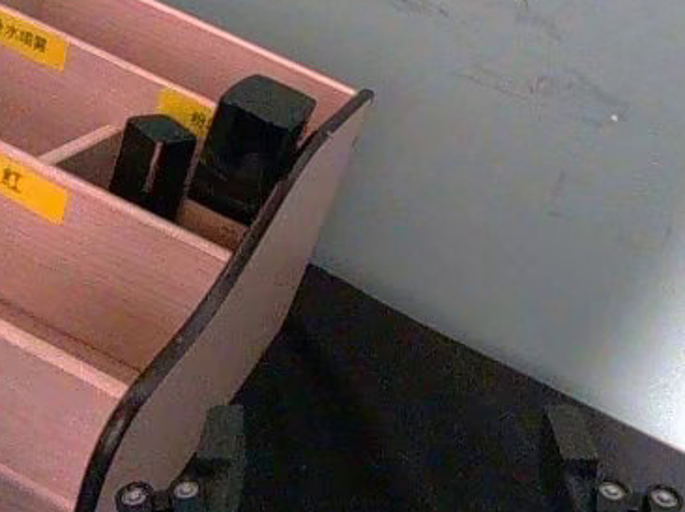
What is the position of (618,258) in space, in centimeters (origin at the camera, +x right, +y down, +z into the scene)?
(15.2, 0.1, 40.4)

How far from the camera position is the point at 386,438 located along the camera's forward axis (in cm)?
34.7

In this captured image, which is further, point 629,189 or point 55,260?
point 629,189

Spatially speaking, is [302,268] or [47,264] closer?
[47,264]

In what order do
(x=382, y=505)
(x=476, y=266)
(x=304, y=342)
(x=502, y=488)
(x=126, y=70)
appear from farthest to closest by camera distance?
(x=476, y=266)
(x=304, y=342)
(x=502, y=488)
(x=382, y=505)
(x=126, y=70)

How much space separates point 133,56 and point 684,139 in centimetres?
27.5

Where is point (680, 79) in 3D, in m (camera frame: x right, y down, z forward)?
(0.167, -0.088, 0.354)

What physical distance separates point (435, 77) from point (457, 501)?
21.3cm

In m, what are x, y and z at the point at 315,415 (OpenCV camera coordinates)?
(-0.012, 0.072, 0.344)

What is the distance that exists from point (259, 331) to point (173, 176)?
87 mm

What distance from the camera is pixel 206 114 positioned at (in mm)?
285

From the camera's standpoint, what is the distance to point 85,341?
273 mm

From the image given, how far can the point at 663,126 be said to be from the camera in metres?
0.366

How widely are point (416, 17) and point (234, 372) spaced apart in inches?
8.09

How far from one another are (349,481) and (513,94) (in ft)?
0.689

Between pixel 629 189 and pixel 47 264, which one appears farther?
pixel 629 189

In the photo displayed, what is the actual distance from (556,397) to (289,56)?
245 millimetres

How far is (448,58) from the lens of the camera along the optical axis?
38.4 centimetres

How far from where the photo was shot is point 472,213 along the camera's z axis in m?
0.418

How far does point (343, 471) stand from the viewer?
12.71 inches

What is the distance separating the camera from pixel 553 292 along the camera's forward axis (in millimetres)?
424

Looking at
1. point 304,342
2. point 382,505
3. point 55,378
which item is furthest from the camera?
point 304,342

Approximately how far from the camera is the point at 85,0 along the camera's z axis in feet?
1.105
